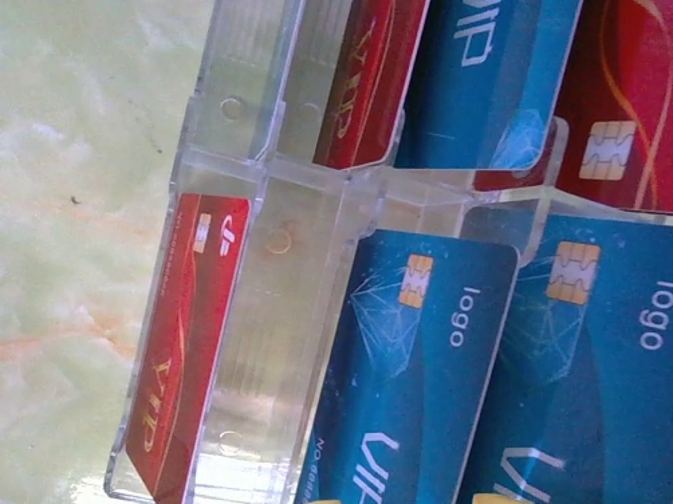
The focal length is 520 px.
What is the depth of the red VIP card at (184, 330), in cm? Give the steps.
True size ≈ 8.6 cm
Edges: (147, 491), (217, 194)
Size in pixels = sqrt((217 - 147)^2 + (491 - 194)^2) = 305 px
Depth = focal length * true size / size in pixels = 520 * 8.6 / 305 = 14.7 cm
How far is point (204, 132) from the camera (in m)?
0.17
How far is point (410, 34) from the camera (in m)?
0.10
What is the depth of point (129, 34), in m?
0.16
